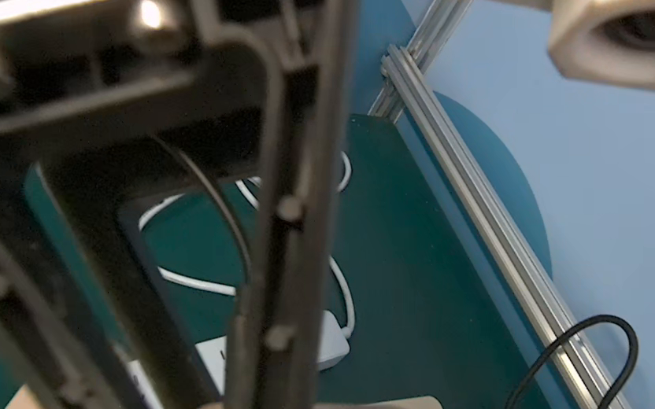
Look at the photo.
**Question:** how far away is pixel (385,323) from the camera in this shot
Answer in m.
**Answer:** About 0.596 m.

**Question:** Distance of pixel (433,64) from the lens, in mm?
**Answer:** About 843 mm.

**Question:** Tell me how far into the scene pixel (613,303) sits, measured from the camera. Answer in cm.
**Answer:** About 57.6 cm.

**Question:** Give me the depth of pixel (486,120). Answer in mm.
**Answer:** About 746 mm.

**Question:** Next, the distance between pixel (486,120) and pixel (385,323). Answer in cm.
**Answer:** About 31.3 cm.

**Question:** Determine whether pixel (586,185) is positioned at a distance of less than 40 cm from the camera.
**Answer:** No.

